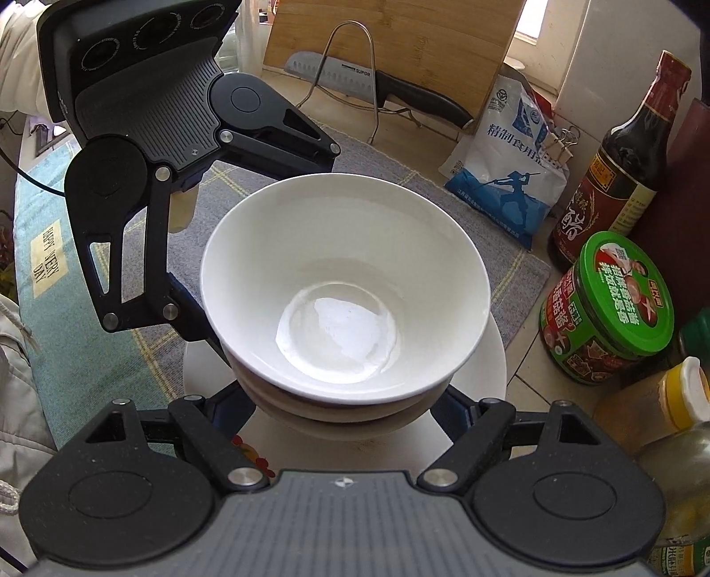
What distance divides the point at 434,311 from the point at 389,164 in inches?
10.75

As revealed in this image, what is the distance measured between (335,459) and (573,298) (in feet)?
0.636

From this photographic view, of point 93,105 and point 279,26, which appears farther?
point 279,26

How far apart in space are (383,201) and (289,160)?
60 millimetres

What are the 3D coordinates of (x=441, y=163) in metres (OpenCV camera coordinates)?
(0.119, -0.172, 0.363)

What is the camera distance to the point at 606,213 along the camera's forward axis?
0.205 metres

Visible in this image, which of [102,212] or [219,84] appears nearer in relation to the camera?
[102,212]

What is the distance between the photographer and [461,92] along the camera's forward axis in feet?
0.958

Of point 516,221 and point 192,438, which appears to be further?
point 516,221

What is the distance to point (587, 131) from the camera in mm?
257

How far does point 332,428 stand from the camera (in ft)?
0.320

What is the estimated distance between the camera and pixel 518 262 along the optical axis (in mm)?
277

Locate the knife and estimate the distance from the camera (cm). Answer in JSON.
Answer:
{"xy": [377, 84], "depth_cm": 33.1}

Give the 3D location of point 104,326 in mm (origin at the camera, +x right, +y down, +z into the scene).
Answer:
(-100, 9, 111)

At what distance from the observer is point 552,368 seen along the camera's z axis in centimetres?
22.3

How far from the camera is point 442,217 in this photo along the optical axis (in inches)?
5.19

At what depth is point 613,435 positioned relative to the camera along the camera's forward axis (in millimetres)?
169

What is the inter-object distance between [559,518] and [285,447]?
0.149 m
